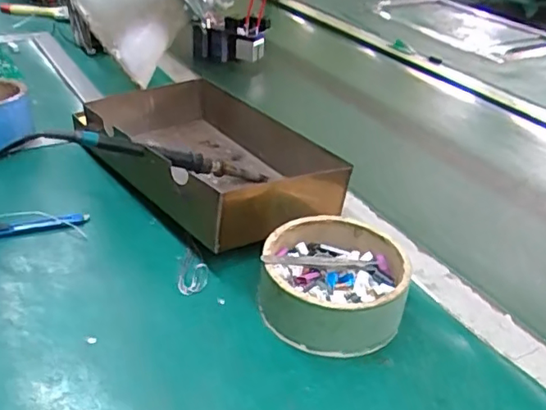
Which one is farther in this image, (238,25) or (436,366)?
(238,25)

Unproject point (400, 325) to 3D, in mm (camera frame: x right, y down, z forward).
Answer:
(107, 101, 474)

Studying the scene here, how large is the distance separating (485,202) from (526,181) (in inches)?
2.95

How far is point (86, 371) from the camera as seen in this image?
16.38 inches

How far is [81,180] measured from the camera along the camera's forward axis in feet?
2.067

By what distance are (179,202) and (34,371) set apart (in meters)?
0.248

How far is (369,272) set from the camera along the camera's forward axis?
1.591ft

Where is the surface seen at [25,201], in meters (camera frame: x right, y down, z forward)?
(-0.257, -0.004, 0.589)

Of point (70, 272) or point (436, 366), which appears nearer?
point (436, 366)

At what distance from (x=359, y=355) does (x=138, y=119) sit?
0.455 metres

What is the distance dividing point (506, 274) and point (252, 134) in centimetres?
34.0

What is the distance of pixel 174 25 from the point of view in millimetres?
799

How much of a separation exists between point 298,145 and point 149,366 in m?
0.282

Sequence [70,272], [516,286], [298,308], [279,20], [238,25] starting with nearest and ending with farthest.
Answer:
[298,308], [70,272], [516,286], [238,25], [279,20]

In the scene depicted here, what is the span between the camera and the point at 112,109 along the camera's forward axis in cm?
73.0

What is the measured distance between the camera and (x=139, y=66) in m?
0.805

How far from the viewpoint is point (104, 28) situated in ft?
2.519

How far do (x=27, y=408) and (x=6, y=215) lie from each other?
0.791 feet

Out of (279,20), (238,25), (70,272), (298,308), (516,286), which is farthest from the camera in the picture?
(279,20)

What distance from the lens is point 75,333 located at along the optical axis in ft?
1.448

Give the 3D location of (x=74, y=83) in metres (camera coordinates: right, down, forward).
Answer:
(-0.354, -0.217, 1.008)

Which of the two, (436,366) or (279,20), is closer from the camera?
(436,366)

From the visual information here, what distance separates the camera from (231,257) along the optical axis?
525 millimetres
